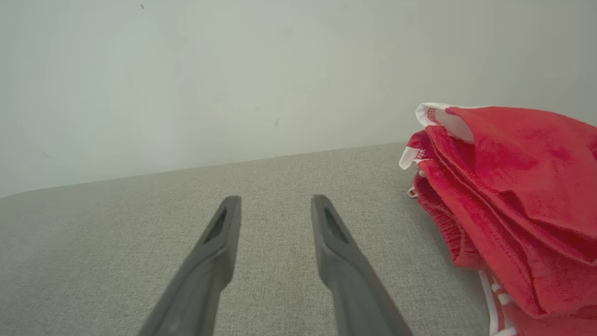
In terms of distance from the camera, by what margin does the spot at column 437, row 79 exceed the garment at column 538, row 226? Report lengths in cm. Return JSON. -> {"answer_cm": 33.1}
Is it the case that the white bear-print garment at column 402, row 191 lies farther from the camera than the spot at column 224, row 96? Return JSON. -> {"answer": null}
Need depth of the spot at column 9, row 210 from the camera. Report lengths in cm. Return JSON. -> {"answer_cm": 41.0}
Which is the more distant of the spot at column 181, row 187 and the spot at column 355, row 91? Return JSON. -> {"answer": "spot at column 355, row 91"}
